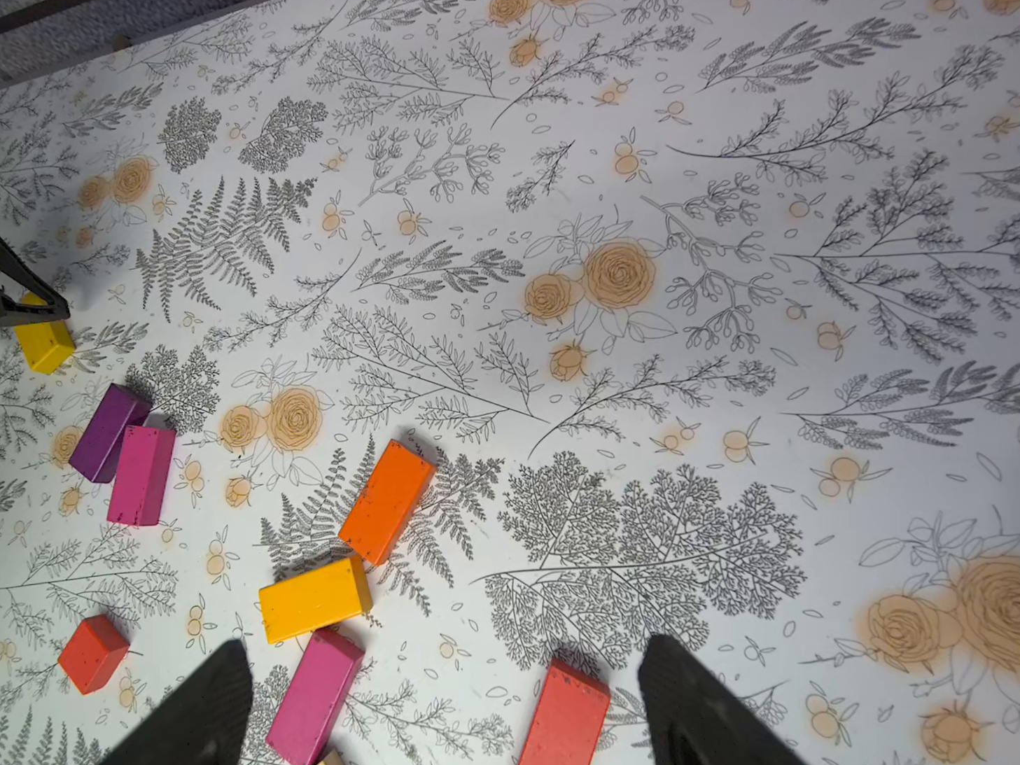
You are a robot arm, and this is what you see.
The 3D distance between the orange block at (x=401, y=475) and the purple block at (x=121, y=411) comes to 21.0 cm.
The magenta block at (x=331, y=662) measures 3.1 cm across.
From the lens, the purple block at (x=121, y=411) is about 32.5 cm away.
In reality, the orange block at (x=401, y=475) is 3.1 cm wide.
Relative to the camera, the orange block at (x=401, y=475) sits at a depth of 26.6 cm.
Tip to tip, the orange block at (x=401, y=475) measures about 6.0 cm.
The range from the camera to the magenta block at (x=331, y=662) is 25.5 cm.
